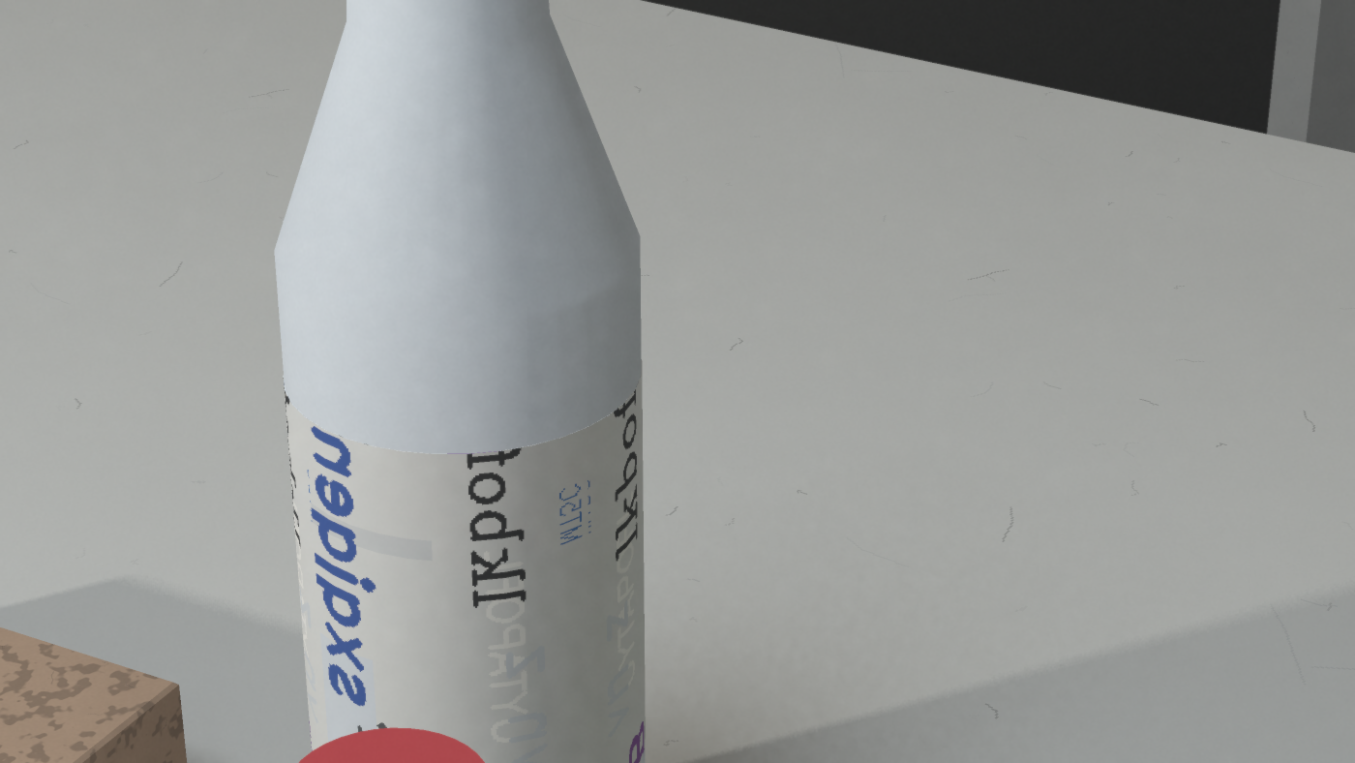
**Question:** distance from camera to the spot at pixel x=544, y=120?
**Answer:** around 43.3 centimetres

**Question:** Range to the spot at pixel x=455, y=423?
**Answer:** around 43.8 centimetres

**Question:** The spot at pixel x=298, y=552 closer than the spot at pixel x=406, y=761? Reply YES or NO.
**Answer:** NO

**Question:** If I'm looking through this camera, how far away is the spot at pixel x=295, y=158?
**Answer:** around 84.7 centimetres

**Question:** what depth is the spot at pixel x=316, y=383 at
**Answer:** around 44.6 centimetres

**Question:** Let me know the depth of the spot at pixel x=652, y=641.
**Answer:** around 60.5 centimetres

